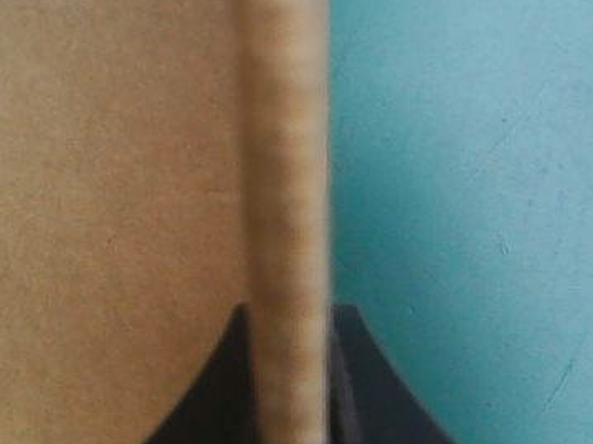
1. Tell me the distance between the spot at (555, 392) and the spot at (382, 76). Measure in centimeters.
15.3
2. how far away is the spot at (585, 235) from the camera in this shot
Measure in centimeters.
34.8
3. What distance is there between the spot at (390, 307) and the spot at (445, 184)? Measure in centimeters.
5.9
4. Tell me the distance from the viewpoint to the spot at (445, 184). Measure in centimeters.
36.1
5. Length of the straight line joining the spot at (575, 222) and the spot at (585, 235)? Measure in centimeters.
0.7
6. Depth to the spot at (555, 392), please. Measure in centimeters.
34.5
